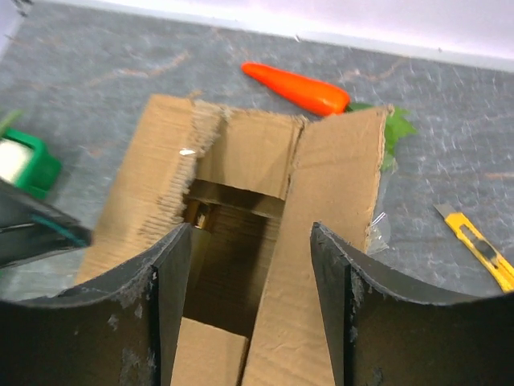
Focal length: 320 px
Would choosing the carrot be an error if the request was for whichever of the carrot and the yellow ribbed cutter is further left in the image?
no

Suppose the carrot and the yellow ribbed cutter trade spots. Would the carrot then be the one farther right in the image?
yes

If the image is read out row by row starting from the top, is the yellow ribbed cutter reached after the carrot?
yes

